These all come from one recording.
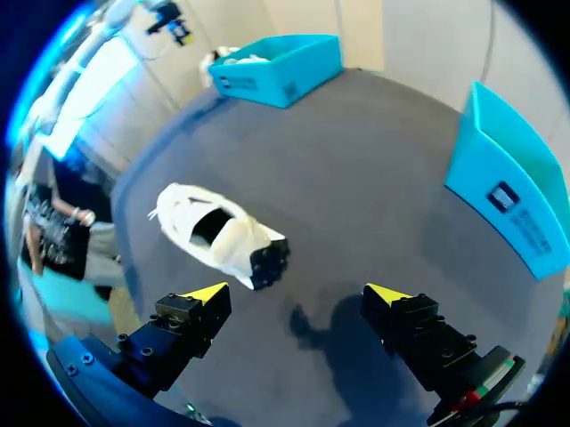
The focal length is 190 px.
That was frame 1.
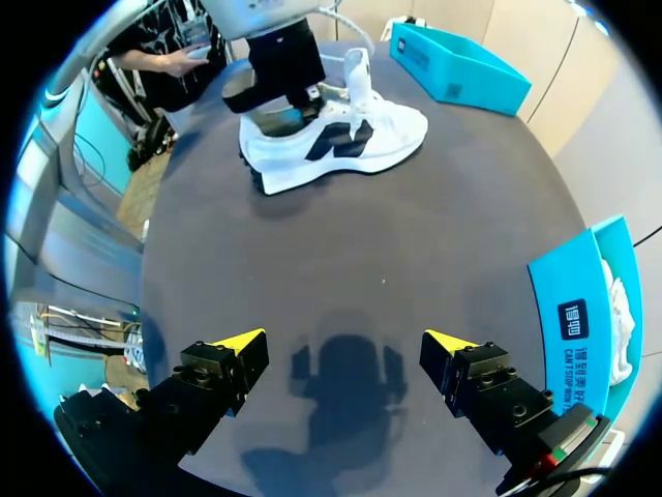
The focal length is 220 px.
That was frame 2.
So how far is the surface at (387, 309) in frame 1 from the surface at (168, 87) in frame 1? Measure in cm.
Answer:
Close to 213.6cm.
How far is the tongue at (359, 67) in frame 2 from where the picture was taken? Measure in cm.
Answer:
The tongue at (359, 67) in frame 2 sits about 19.7cm away.
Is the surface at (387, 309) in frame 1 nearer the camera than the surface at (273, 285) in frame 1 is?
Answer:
yes
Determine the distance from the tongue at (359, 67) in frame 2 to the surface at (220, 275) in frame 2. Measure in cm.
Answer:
Roughly 32.7cm.
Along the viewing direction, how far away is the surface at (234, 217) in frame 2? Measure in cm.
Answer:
I'd estimate 28.7cm.
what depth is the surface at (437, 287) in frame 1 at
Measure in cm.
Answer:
The surface at (437, 287) in frame 1 sits about 20.5cm away.
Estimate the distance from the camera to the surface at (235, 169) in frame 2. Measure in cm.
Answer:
About 31.9cm from the camera.
